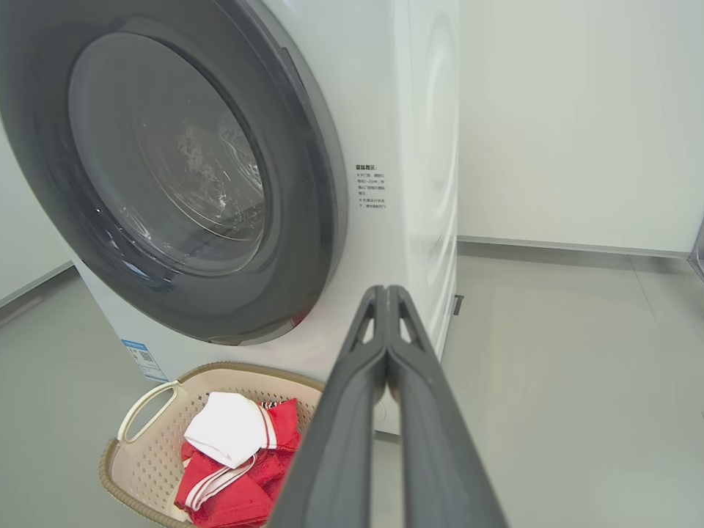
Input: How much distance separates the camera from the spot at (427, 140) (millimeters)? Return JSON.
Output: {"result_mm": 457}
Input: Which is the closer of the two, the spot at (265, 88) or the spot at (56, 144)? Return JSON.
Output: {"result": "spot at (265, 88)"}
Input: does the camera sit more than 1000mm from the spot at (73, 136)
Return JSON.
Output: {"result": false}
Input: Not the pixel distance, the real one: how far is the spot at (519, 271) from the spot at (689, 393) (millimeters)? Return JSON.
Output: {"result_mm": 500}
